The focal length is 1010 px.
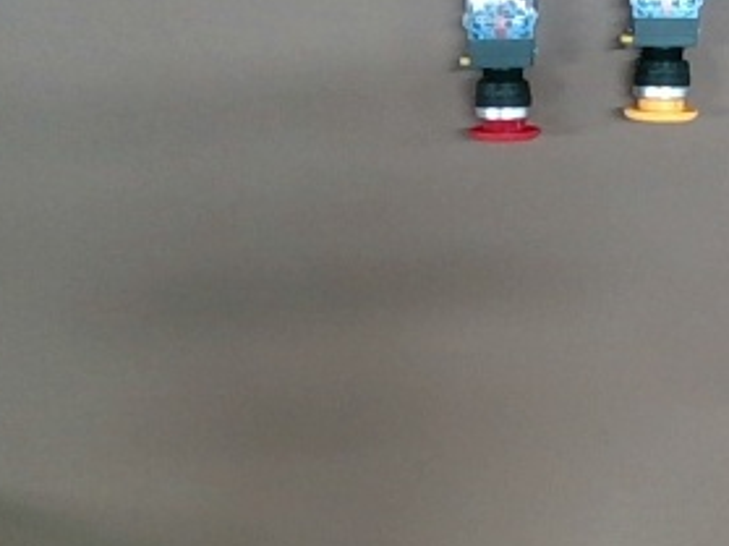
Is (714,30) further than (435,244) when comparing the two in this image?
No

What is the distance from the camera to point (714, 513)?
59.3 centimetres

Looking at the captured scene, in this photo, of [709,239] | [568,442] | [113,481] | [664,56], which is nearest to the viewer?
[664,56]

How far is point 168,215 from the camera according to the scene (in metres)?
0.597

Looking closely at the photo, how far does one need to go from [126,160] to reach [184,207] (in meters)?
0.040

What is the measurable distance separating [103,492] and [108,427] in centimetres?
4.6

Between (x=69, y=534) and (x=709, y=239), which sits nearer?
(x=709, y=239)

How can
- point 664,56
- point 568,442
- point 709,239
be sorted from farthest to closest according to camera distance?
point 568,442 > point 709,239 > point 664,56

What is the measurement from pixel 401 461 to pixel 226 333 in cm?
12.8

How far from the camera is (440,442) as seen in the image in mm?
612

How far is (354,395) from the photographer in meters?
0.613

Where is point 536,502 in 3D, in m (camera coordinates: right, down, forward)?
(0.106, 0.140, 0.614)

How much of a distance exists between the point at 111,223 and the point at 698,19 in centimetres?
34.5

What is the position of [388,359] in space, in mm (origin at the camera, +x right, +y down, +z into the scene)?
(16, 50, 601)

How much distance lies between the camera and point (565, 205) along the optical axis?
549 mm

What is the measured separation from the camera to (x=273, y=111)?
564 millimetres

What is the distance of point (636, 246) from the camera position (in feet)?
1.800

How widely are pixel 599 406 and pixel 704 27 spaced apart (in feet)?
0.741

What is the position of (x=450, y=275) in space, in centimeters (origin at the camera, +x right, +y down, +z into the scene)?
(5.0, 0.1, 57.5)

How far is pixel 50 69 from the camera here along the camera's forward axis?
0.582 m

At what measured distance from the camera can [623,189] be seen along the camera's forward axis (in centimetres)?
53.9

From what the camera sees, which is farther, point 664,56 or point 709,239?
point 709,239

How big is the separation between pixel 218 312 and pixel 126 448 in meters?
0.110
